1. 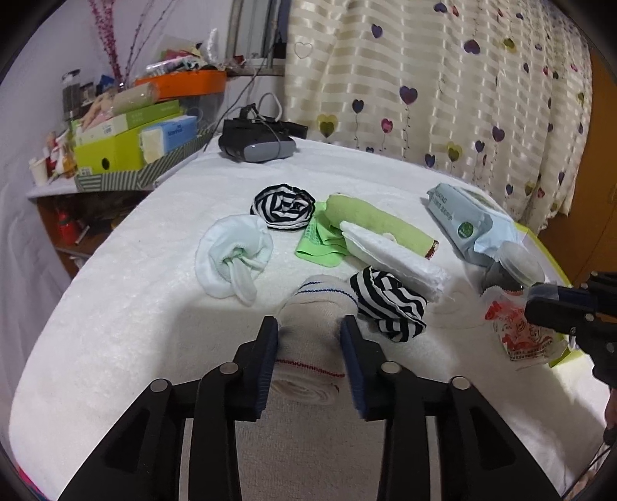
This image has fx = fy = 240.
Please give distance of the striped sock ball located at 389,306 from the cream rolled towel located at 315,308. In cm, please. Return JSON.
{"result_cm": 5.6}
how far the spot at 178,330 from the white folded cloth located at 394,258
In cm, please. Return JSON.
{"result_cm": 17.0}
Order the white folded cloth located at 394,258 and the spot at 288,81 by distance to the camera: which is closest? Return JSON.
{"result": "white folded cloth located at 394,258"}
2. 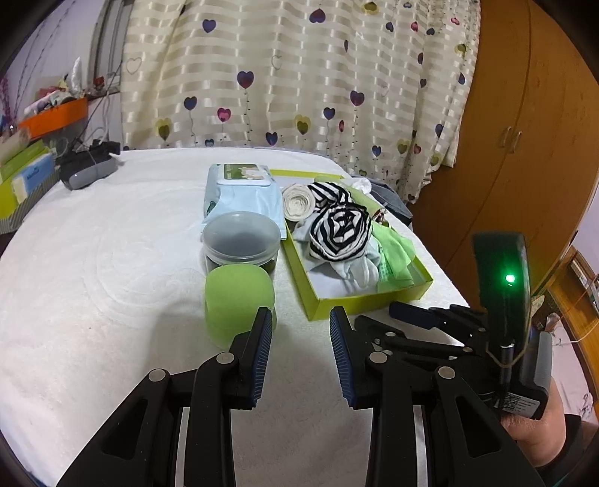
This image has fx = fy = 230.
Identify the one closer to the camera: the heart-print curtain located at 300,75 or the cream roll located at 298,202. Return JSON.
{"result": "cream roll"}
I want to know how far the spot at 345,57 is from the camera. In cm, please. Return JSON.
{"result_cm": 56.9}
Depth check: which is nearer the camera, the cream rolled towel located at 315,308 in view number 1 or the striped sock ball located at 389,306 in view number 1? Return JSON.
{"result": "cream rolled towel"}
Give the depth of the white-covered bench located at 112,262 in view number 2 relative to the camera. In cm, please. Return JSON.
{"result_cm": 20.6}
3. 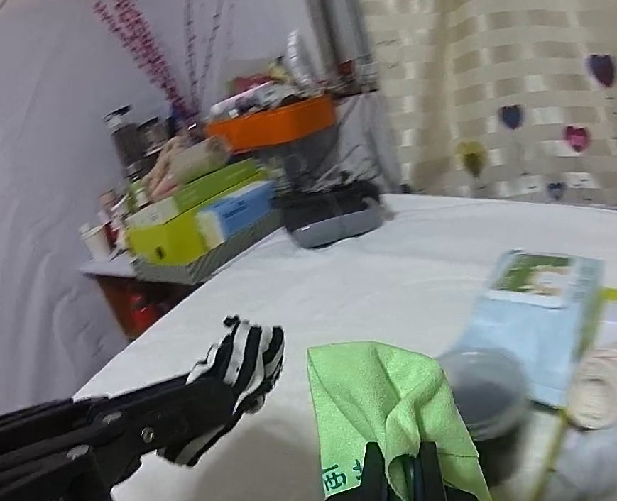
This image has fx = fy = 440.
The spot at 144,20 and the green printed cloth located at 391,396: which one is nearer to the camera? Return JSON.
{"result": "green printed cloth located at 391,396"}
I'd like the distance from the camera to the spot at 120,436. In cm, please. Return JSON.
{"result_cm": 11.6}
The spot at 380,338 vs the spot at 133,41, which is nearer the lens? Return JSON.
{"result": "spot at 380,338"}
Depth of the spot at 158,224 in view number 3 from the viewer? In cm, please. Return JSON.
{"result_cm": 73.7}
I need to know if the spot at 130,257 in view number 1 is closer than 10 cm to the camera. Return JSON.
{"result": false}
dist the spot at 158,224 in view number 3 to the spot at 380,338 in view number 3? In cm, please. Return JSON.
{"result_cm": 49.5}
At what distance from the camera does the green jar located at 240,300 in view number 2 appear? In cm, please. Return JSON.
{"result_cm": 14.5}
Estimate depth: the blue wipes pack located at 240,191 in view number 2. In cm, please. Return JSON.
{"result_cm": 24.3}
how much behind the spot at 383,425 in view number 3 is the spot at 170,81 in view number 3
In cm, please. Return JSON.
{"result_cm": 103.4}
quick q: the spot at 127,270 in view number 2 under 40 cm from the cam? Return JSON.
{"result": true}
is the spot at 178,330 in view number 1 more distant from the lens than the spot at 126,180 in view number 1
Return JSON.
{"result": false}
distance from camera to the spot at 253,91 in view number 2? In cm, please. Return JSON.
{"result_cm": 60.4}
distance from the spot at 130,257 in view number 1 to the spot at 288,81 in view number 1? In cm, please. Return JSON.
{"result_cm": 57.6}
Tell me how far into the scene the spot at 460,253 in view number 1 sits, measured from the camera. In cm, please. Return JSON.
{"result_cm": 27.1}
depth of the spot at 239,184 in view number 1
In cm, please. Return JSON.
{"result_cm": 32.7}
